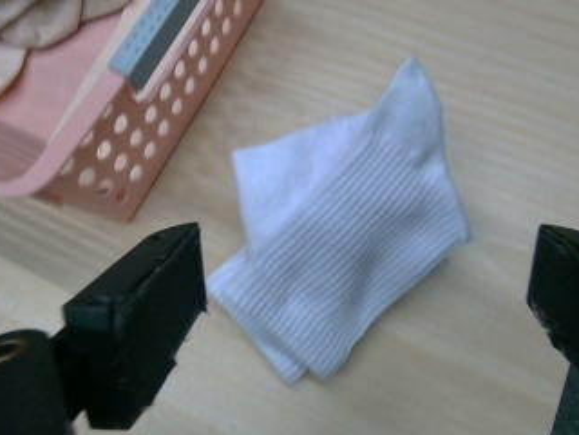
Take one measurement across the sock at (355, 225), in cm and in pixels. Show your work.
Actual span ~ 13.7 cm
Edges: (215, 299), (449, 176)
Span in the image = sqrt((449 - 215)**2 + (299 - 176)**2) = 264 px
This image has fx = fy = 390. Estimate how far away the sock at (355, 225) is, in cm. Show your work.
Depth = focal length * actual span / span in the image = 390 * 13.7 / 264 = 20.2 cm
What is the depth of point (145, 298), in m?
0.066
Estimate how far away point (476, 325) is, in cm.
20.8
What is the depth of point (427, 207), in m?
0.197
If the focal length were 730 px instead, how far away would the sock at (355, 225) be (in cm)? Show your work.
Depth = focal length * actual span / span in the image = 730 * 13.7 / 264 = 37.9 cm
